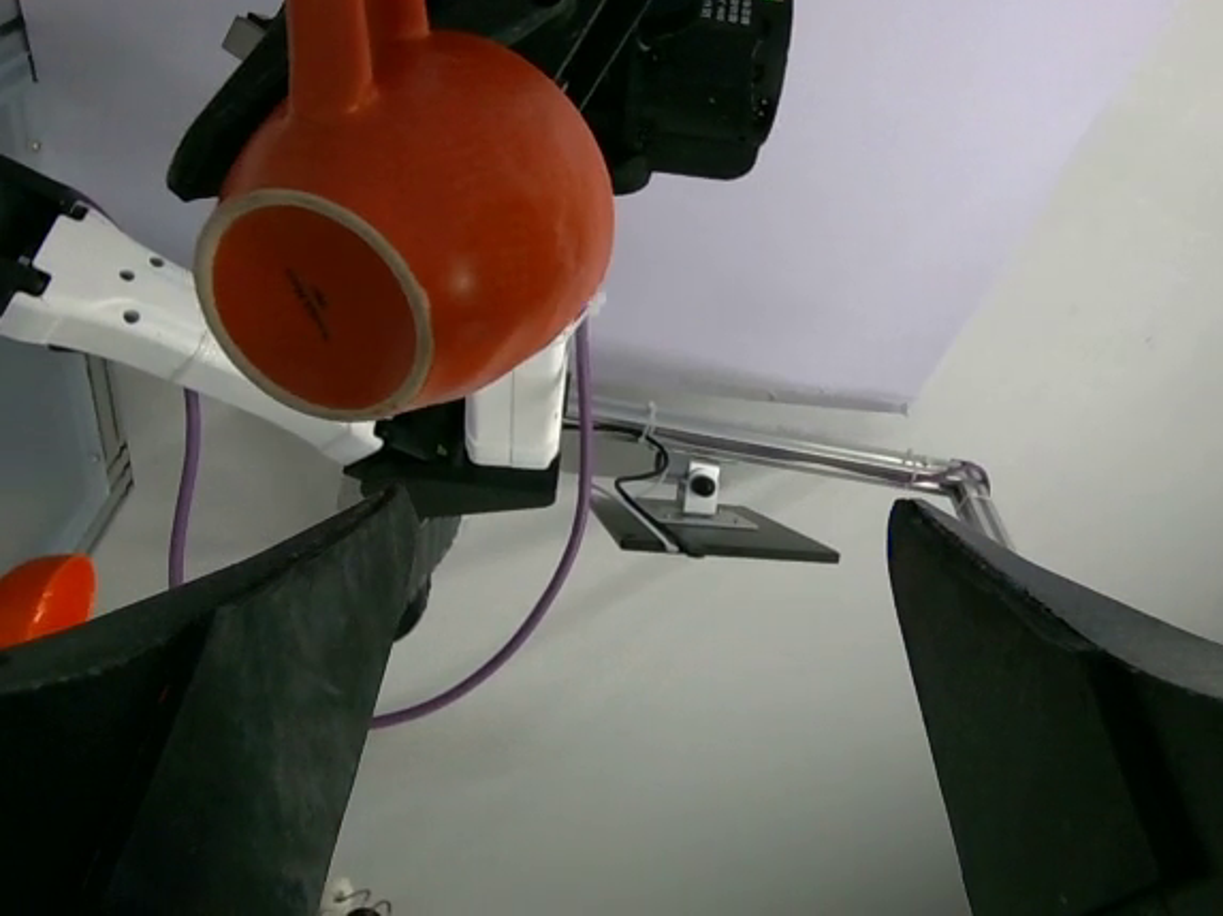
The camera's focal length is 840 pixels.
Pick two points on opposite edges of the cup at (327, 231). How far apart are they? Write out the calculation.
Real span ≈ 6.9 cm
Opposite edges: (220, 339), (509, 49)
Apparent span = √((509 - 220)² + (339 - 49)²) = 409 px
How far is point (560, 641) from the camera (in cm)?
126.6
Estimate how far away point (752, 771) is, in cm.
156.7
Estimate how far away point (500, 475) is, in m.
0.510
